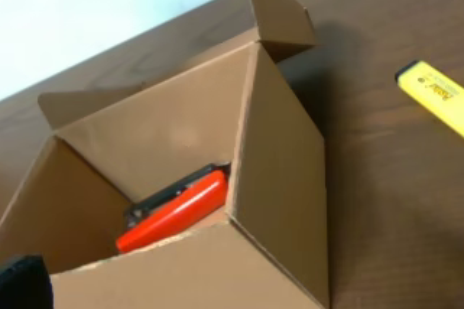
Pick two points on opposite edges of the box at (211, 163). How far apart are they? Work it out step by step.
Physical size: about 21.6 cm
Opposite edges: (13, 198), (322, 144)
Size in the image = sqrt((322 - 13)^2 + (198 - 144)^2) = 314 px
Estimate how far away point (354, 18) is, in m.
0.445
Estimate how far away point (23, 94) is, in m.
0.838
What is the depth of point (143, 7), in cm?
69.6
